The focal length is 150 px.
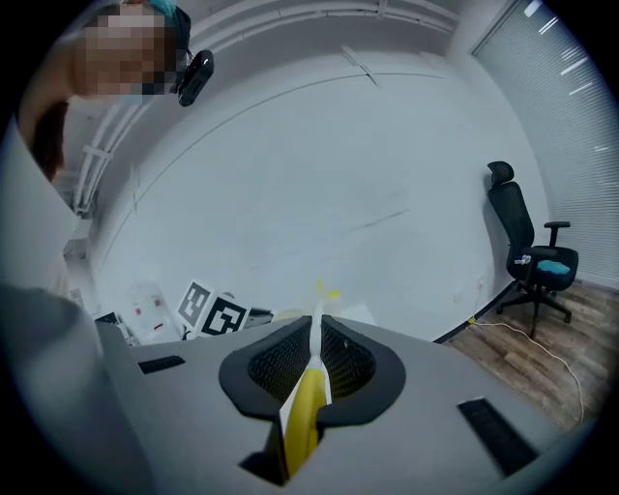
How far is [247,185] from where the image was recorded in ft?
2.639

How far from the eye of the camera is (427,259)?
779 mm

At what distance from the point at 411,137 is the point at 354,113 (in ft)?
1.303

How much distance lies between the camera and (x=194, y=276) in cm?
88.8

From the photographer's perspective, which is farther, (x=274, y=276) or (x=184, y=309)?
(x=274, y=276)

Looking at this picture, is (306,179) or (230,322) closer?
(230,322)

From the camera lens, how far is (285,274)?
83.8cm

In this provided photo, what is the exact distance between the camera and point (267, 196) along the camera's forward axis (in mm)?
804

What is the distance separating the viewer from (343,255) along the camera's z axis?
2.656 ft

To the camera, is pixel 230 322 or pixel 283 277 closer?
pixel 230 322

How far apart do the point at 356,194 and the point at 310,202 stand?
257 mm

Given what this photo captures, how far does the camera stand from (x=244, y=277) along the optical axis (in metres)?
0.859

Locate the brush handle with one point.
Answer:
(304, 413)

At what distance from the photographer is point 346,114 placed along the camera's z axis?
727 millimetres

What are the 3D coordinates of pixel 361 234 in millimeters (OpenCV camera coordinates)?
(256, -66, 793)

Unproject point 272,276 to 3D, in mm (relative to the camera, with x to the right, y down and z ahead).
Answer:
(-256, 183, 845)

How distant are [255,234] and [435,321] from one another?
136.6 centimetres

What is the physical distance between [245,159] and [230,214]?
14.19 inches
